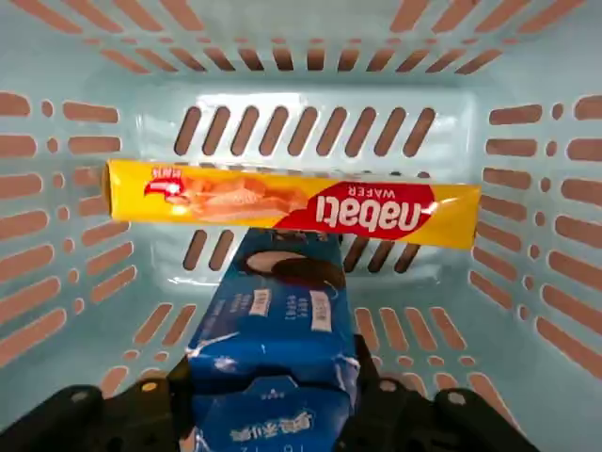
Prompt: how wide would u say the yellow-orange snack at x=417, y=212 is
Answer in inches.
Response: 1.0 inches

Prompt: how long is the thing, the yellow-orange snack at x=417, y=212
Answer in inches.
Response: 7.7 inches

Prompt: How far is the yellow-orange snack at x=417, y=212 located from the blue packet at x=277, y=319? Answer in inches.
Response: 4.0 inches

